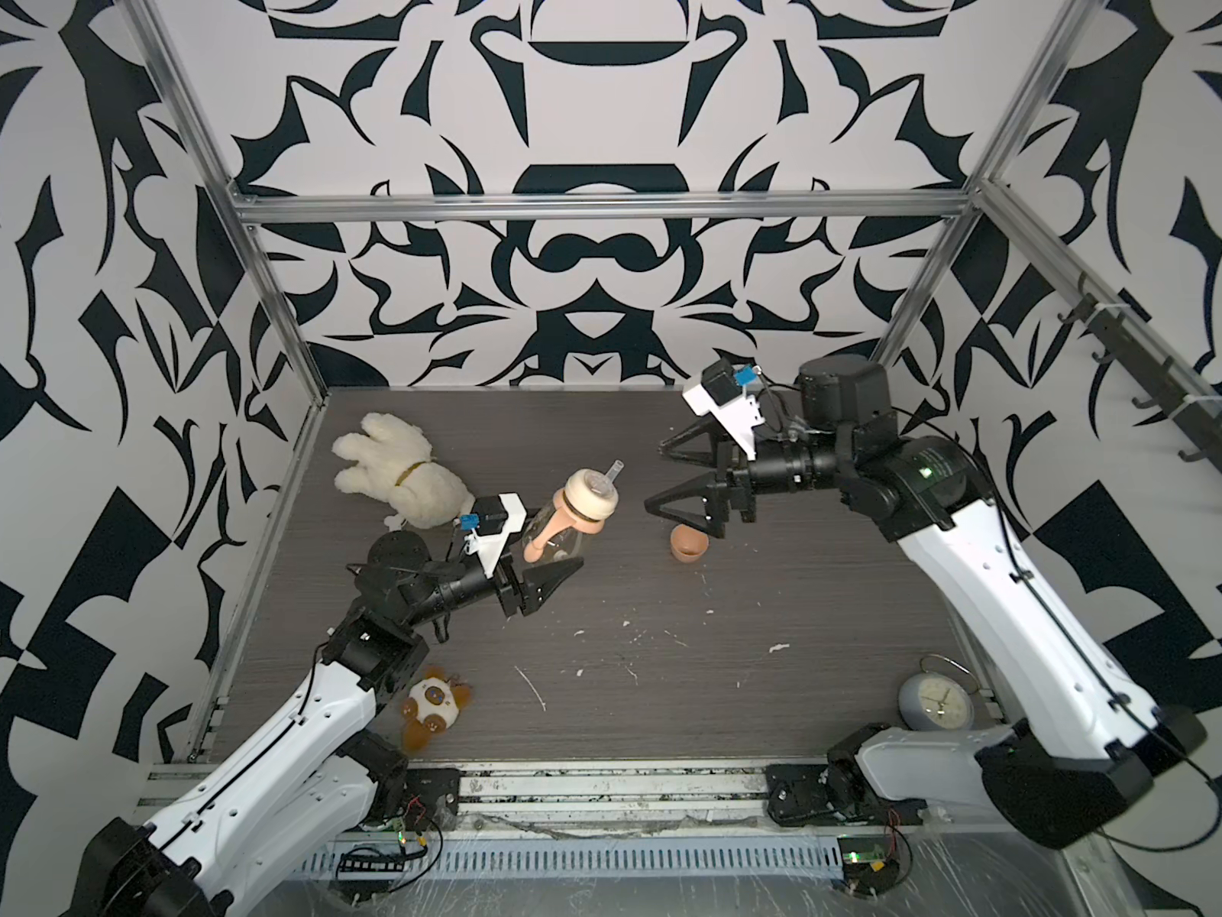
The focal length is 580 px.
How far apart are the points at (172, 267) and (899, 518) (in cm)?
97.4
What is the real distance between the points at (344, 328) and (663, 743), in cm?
93.6
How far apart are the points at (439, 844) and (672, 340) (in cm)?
92.9
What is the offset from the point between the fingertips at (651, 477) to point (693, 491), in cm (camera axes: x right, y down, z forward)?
2.7, 0.9, -7.5
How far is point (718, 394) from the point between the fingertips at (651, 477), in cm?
12.2
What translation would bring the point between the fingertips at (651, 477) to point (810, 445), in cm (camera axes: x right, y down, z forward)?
13.9, -3.4, -6.5
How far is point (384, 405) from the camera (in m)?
1.256
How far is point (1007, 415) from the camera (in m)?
0.876
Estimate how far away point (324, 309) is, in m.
1.119
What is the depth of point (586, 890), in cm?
69.6
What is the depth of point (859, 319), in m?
1.143
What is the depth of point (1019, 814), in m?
0.446
